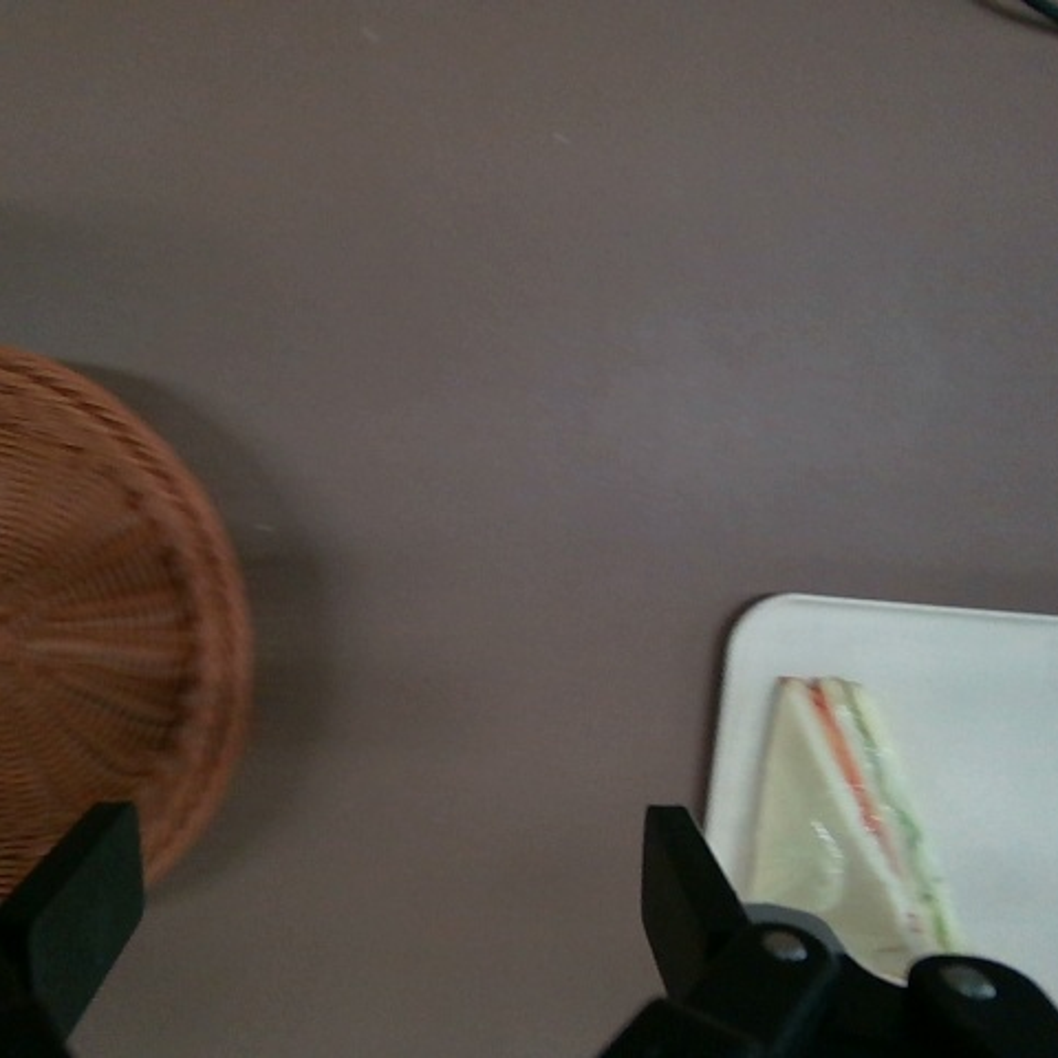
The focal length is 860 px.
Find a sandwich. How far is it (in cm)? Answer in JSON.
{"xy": [845, 821], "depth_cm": 46.2}
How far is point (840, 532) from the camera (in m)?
0.451
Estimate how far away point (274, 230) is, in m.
0.428
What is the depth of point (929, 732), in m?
0.462
